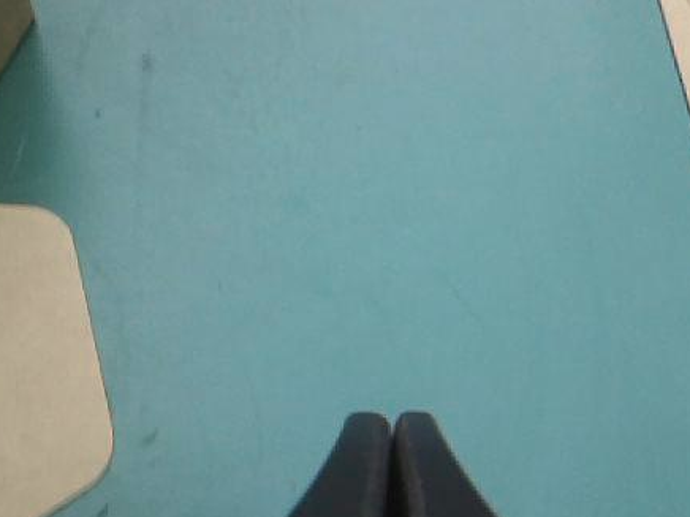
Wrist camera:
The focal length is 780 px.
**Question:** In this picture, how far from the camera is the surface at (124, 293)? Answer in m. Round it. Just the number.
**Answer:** 0.36

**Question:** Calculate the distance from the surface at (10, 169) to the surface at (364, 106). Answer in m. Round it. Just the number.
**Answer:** 0.18

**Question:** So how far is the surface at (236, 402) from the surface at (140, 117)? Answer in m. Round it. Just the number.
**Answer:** 0.15

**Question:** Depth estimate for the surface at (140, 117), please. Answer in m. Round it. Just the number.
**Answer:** 0.39

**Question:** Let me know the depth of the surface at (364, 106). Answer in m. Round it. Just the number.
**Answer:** 0.42

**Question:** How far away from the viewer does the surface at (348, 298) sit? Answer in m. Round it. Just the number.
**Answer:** 0.37

